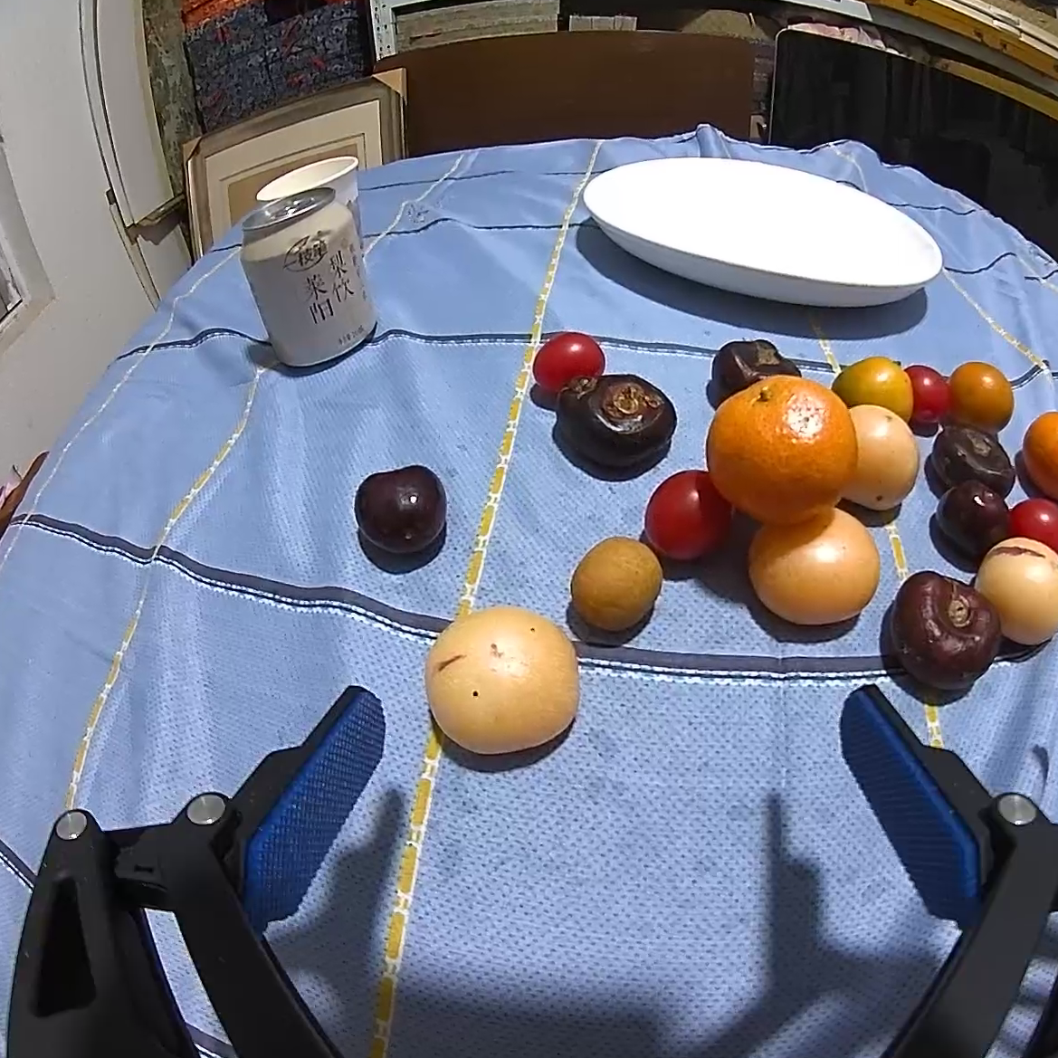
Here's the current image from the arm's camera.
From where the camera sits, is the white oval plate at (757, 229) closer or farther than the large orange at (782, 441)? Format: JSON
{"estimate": "farther"}
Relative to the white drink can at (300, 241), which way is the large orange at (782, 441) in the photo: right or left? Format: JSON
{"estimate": "right"}
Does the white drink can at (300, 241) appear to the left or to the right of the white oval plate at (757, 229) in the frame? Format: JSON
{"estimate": "left"}
